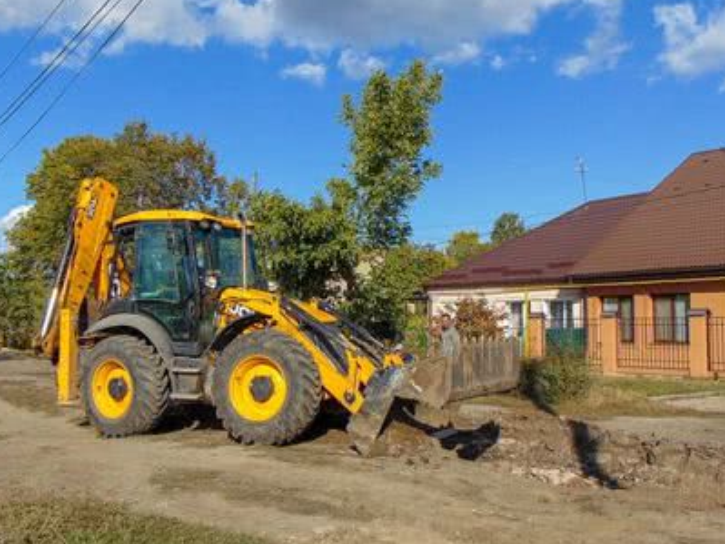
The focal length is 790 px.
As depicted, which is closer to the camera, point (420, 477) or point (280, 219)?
point (420, 477)

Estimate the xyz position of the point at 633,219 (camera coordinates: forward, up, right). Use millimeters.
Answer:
(24577, 1606, 8214)

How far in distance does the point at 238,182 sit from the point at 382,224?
19.3 m

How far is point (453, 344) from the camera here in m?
13.2

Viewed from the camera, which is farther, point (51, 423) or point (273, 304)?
point (51, 423)

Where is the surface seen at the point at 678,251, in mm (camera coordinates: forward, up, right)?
(21696, 537, 8444)

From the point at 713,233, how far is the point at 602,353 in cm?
432

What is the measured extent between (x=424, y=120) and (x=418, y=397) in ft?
33.2

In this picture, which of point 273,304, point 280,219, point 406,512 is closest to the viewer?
point 406,512

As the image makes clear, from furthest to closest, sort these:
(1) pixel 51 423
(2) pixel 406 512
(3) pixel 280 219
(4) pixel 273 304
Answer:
(3) pixel 280 219 > (1) pixel 51 423 > (4) pixel 273 304 > (2) pixel 406 512

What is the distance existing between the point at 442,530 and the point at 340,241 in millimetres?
10875

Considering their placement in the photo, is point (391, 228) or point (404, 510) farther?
point (391, 228)

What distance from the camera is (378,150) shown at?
56.3 feet

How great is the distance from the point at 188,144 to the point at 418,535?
3203cm

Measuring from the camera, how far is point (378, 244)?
1754 centimetres

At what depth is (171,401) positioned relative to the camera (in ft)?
34.0

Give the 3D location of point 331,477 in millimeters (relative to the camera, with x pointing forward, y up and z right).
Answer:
(7825, -2031, -311)

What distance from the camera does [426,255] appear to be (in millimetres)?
18608

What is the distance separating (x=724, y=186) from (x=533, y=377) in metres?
13.0

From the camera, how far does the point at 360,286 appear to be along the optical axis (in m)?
17.2

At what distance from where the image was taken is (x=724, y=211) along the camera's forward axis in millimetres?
22386

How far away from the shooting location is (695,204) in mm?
23527

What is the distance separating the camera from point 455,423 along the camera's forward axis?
36.4 feet
